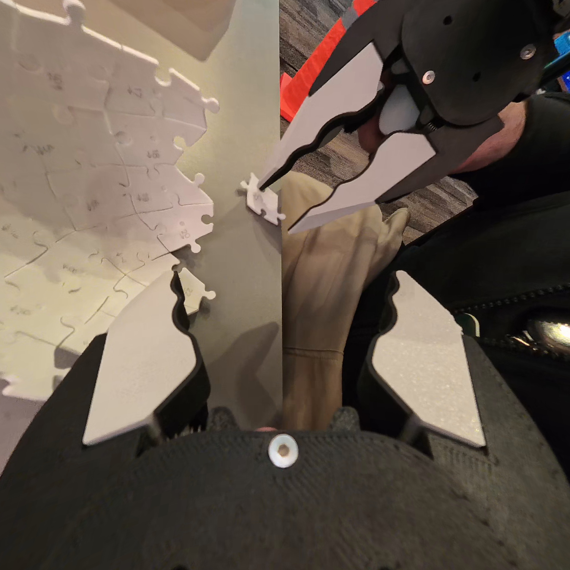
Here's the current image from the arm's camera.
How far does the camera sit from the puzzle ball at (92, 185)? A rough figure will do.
11 centimeters.
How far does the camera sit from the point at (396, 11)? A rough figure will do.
12 centimeters.
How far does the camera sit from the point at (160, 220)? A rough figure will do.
13 centimeters.
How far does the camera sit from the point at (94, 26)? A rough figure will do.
15 centimeters.
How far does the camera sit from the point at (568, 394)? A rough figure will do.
12 centimeters.
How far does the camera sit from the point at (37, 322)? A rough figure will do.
9 centimeters.
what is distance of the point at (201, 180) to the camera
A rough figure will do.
The point at (201, 180) sits about 13 centimeters away.
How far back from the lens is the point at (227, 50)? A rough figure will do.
It's 21 centimeters away.
